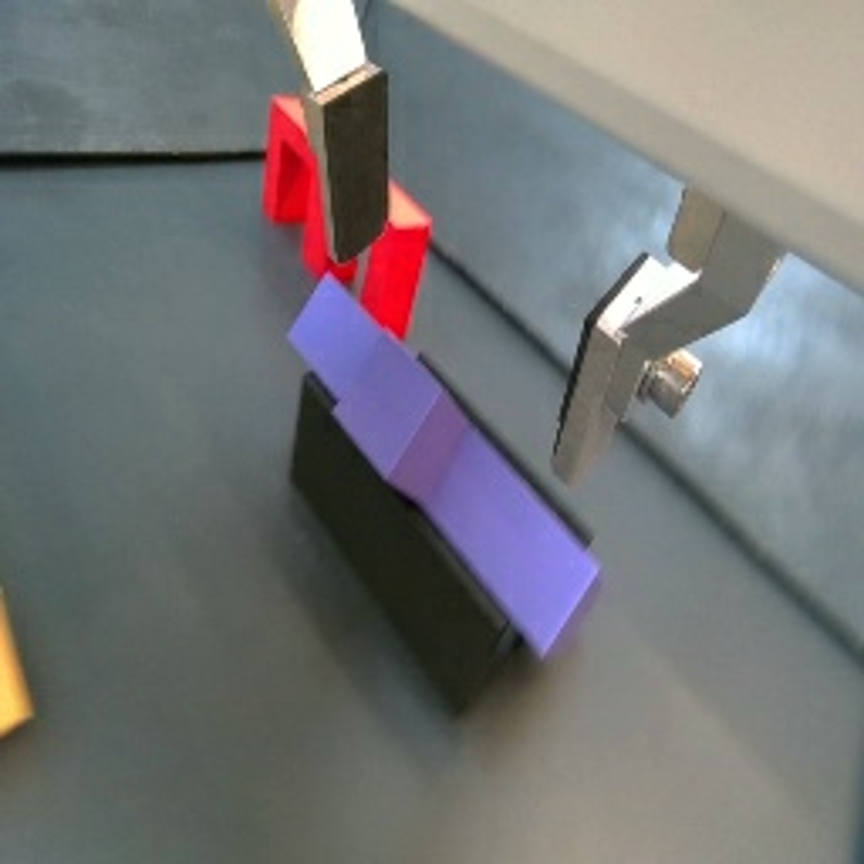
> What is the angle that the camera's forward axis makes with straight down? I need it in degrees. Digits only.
54
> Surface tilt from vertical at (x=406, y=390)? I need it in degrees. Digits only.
38
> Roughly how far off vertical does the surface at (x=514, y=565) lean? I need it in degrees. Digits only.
38
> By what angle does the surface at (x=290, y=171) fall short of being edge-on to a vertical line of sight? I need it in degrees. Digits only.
1
